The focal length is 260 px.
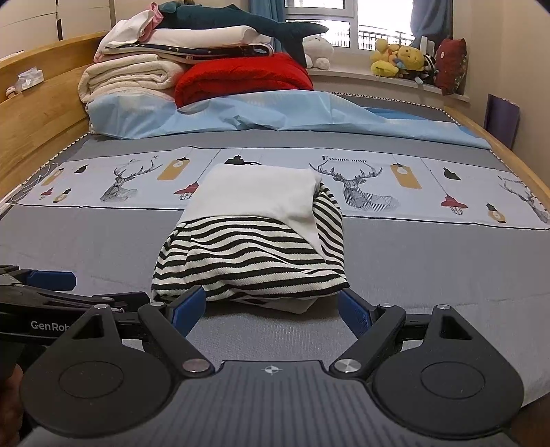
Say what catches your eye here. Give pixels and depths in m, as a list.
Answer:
- red quilt (241,79): 0.832 m
- light blue sheet (275,113): 0.846 m

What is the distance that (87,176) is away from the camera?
683 millimetres

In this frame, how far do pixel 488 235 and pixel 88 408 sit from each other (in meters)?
0.609

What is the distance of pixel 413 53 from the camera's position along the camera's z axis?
41.57 inches

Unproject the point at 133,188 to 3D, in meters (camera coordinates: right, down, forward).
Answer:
(-0.359, -0.109, 0.591)

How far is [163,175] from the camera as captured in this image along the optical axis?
2.062 ft

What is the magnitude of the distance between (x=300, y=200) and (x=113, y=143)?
96.1 cm

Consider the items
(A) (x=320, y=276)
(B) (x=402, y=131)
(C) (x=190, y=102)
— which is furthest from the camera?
(C) (x=190, y=102)

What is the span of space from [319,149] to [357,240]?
0.384 m

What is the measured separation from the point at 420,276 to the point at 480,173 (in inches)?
21.85

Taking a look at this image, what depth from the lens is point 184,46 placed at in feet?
2.776

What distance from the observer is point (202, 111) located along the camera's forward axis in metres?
0.915

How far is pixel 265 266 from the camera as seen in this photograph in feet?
0.947

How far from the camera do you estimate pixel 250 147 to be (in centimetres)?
73.6

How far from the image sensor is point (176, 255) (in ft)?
1.023

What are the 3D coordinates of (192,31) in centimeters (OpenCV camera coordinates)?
(-34.8, -86.6, 82.7)

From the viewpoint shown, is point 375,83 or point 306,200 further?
point 375,83

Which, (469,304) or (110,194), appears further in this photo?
(110,194)
